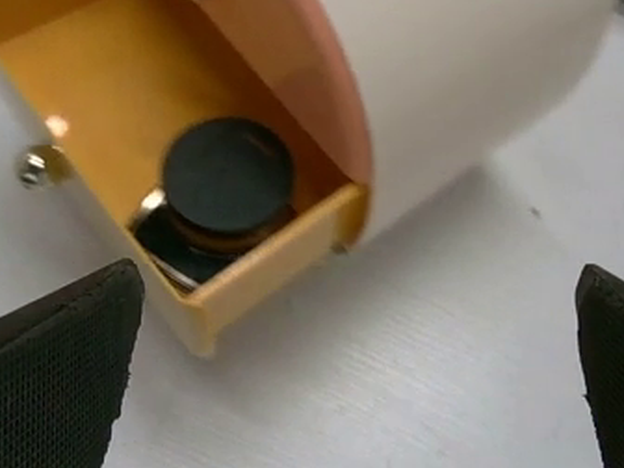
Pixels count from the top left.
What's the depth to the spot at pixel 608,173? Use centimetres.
Somewhere near 52.7 centimetres.

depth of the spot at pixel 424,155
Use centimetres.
Roughly 31.5 centimetres from the viewpoint.

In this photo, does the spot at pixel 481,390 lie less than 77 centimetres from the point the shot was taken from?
Yes

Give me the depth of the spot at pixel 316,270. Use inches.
Roughly 19.0 inches.

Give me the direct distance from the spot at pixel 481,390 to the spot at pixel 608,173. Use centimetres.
That's roughly 19.8 centimetres.

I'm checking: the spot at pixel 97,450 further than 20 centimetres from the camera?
No

